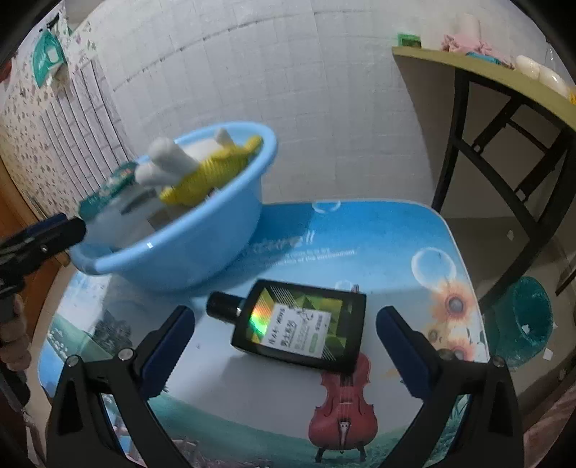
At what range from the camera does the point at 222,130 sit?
0.156 meters

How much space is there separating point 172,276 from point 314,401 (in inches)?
5.68

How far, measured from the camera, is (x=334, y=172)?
27.47 inches

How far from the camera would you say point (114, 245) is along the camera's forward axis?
0.166m

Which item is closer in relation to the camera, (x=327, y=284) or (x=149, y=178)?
(x=149, y=178)

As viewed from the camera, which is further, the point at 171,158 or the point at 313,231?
the point at 313,231

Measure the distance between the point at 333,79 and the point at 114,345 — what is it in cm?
70.3

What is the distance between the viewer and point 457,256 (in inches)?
6.81

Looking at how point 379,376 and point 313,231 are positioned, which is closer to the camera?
point 379,376

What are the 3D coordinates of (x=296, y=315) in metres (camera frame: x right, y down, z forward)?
(0.008, 0.050, 0.147)

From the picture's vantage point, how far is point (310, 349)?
0.128 m

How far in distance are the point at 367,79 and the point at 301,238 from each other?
534 mm

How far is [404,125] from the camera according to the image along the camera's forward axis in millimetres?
532

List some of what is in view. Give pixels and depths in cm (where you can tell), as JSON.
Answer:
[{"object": "teal bin", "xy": [526, 320]}, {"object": "flat black bottle", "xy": [299, 326], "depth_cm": 14.1}, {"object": "small table", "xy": [378, 230], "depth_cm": 21.6}, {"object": "light blue basin", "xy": [202, 248], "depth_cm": 16.0}]

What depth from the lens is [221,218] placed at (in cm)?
15.6

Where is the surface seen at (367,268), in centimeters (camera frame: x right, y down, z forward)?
(7.4, 2.3, 18.8)

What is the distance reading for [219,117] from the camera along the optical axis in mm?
570

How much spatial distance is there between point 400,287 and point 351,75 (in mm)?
568
